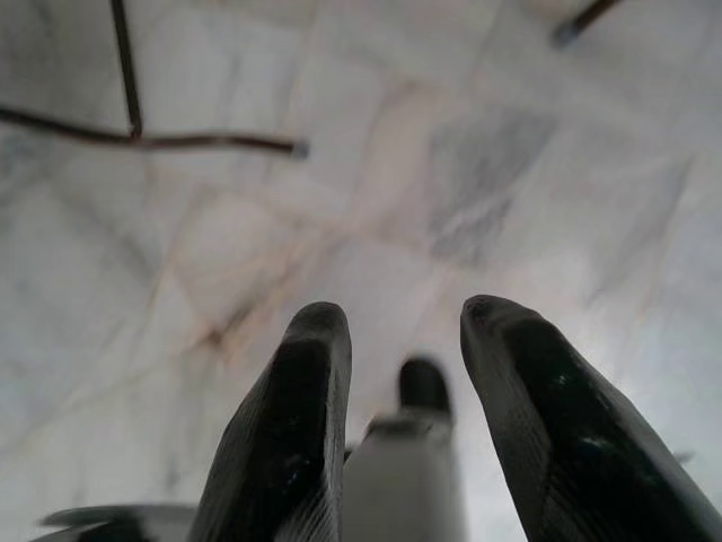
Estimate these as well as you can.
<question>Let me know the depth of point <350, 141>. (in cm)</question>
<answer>Approximately 70.9 cm.</answer>
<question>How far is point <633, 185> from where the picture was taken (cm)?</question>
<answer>Its depth is about 62.2 cm.</answer>
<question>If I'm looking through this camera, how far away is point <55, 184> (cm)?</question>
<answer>Looks like 85.5 cm.</answer>
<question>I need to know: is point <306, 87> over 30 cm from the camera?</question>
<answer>yes</answer>
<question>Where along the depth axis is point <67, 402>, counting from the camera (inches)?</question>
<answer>Its depth is about 30.5 in.</answer>
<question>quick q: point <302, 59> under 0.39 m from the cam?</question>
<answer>no</answer>
